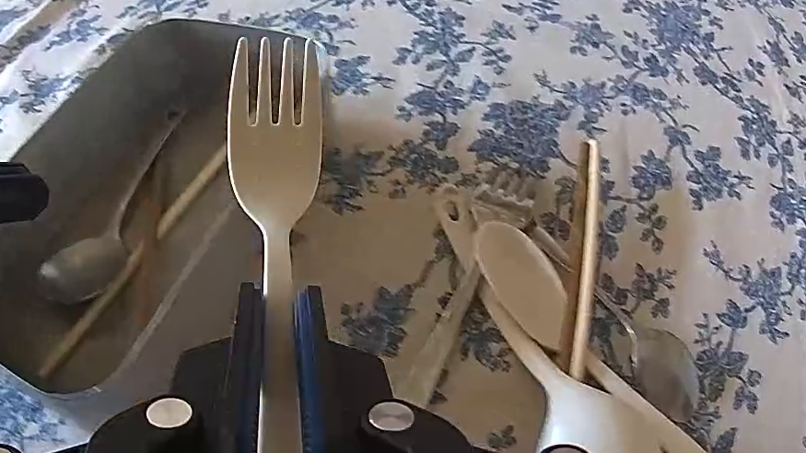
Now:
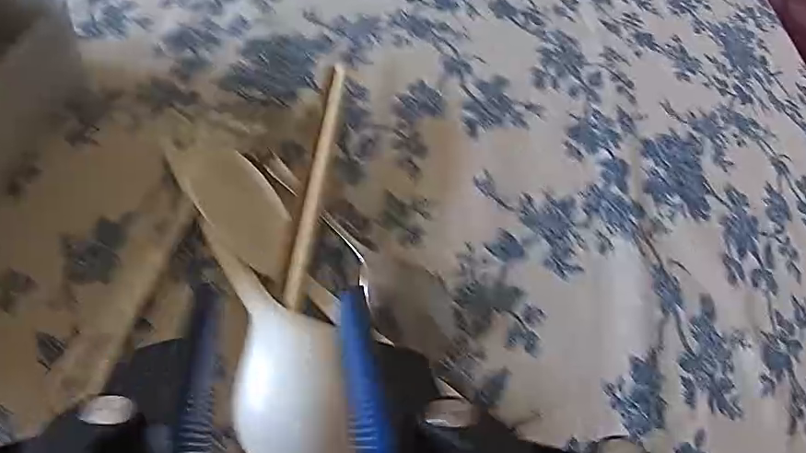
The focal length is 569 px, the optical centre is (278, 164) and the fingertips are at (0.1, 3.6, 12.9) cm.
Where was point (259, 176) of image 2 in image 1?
[536, 251]
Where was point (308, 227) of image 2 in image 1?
[585, 303]
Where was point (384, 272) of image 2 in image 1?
[642, 341]
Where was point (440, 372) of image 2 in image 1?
[688, 433]
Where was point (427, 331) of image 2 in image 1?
[675, 395]
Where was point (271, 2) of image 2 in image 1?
[502, 63]
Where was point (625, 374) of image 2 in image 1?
out of view
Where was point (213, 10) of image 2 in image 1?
[449, 70]
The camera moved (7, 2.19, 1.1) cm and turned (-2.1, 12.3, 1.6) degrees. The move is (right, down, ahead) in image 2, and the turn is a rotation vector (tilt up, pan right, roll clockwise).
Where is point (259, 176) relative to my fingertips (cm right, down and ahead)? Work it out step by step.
Same point in image 1: (536, 251)
Lens distortion: too large to triangulate
Depth ≈ 23.8 cm
Right of the camera = (x - centre x) × depth / focal length = (259 - 278) × 23.8 / 569 = -0.8 cm
Down from the camera = (y - centre y) × depth / focal length = (176 - 164) × 23.8 / 569 = 0.5 cm
Offset = (right, down, depth) - fingertips = (-0.8, 0.5, 23.8) - (0.1, 3.6, 12.9) = (-0.9, -3.1, 10.9) cm
Between the fingers? no
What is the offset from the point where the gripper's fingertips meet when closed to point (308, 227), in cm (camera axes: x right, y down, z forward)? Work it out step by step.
Same point in image 1: (585, 303)
Lens distortion: too large to triangulate
Depth ≈ 22.0 cm
Right of the camera = (x - centre x) × depth / focal length = (308 - 278) × 22.0 / 569 = 1.2 cm
Down from the camera = (y - centre y) × depth / focal length = (227 - 164) × 22.0 / 569 = 2.4 cm
Offset = (right, down, depth) - fingertips = (1.2, 2.4, 22.0) - (0.1, 3.6, 12.9) = (1.1, -1.2, 9.1) cm
Between the fingers? no
